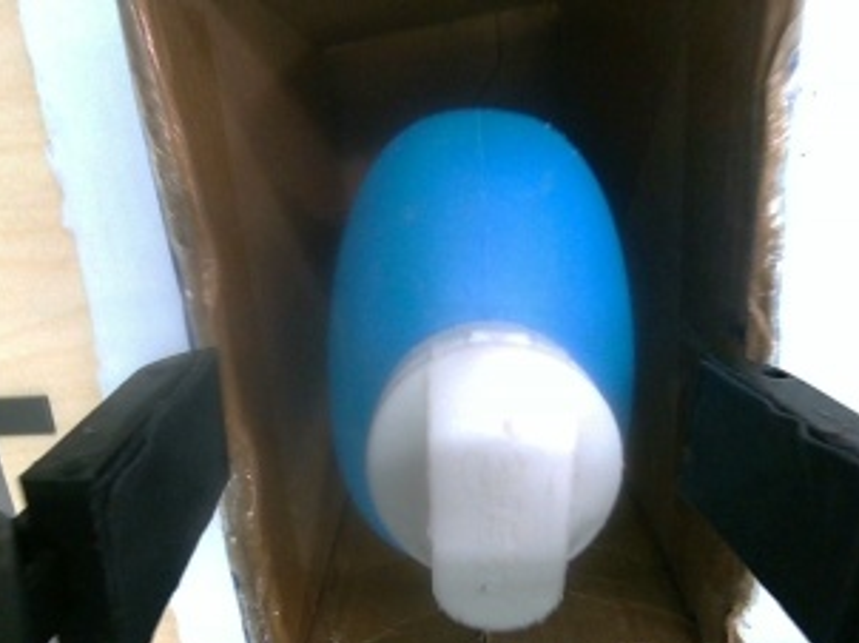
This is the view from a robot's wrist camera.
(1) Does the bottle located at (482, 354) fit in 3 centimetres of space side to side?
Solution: No
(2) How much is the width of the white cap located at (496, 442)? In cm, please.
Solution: 3.0 centimetres
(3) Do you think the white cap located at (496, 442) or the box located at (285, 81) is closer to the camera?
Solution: The white cap
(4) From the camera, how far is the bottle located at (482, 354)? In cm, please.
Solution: 7.7 centimetres
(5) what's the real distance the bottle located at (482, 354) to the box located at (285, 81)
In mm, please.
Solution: 131 millimetres
